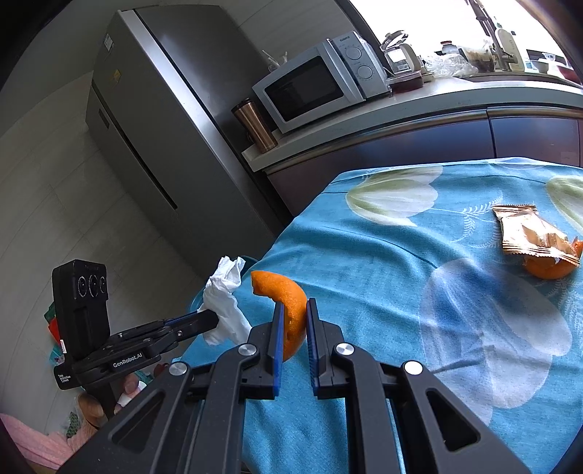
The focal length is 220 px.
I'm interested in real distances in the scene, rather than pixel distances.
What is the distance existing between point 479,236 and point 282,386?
238 mm

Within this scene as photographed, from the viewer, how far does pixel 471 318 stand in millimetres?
127

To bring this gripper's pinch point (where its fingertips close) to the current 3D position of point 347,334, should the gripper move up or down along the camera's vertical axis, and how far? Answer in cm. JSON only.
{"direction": "down", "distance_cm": 3.5}

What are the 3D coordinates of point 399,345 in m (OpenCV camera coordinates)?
(0.083, 0.072, 0.150)

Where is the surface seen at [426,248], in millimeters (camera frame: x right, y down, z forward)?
(134, -5, 197)

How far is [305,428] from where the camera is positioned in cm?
13.4

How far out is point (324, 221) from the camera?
13.26 inches

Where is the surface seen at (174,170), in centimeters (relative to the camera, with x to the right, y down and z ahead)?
(-49.2, -34.2, 79.7)

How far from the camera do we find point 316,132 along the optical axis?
558 millimetres

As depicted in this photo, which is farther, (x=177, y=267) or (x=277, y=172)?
(x=177, y=267)

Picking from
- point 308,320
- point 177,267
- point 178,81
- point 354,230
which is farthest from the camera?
point 177,267

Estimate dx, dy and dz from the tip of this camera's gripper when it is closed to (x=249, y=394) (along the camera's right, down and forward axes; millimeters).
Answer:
(-16, 13, -63)

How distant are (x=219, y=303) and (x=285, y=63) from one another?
0.789m

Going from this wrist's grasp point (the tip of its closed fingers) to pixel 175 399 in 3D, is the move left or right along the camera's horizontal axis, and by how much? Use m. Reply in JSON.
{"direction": "left", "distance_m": 0.037}

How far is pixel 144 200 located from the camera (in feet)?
3.654

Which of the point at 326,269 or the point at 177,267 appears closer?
the point at 326,269

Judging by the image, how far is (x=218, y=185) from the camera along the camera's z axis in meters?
0.755

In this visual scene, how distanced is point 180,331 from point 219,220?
0.800 meters

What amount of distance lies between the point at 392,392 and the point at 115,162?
1.538 metres

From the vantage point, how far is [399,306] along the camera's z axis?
174 mm

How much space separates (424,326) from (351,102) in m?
0.699

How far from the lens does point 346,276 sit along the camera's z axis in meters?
0.235

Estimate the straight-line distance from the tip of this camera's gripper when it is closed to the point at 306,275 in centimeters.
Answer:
14.2

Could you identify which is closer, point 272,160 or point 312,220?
point 312,220

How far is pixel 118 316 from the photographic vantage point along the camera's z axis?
3.495 feet

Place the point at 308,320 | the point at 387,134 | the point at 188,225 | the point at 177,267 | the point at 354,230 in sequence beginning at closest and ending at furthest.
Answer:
the point at 308,320 < the point at 354,230 < the point at 387,134 < the point at 188,225 < the point at 177,267

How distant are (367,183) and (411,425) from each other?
36.3 cm
